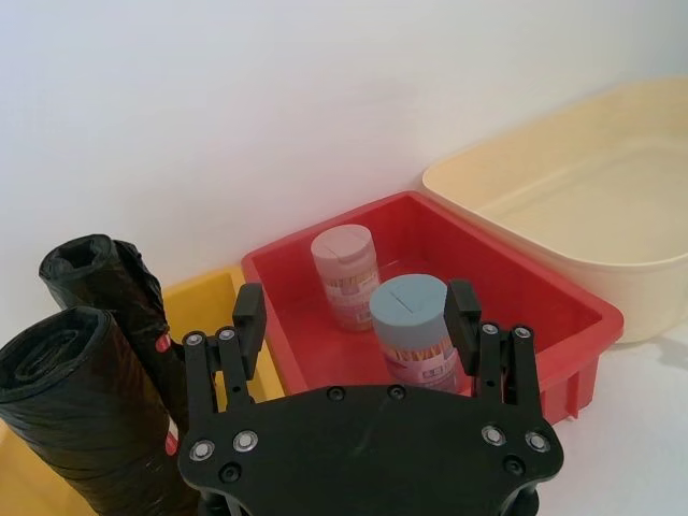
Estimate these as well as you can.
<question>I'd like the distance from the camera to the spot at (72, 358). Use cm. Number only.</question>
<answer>15.6</answer>
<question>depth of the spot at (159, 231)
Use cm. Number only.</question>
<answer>35.7</answer>
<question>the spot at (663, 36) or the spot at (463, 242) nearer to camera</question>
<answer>spot at (463, 242)</answer>
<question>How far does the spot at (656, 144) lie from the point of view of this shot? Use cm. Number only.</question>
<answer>52.2</answer>
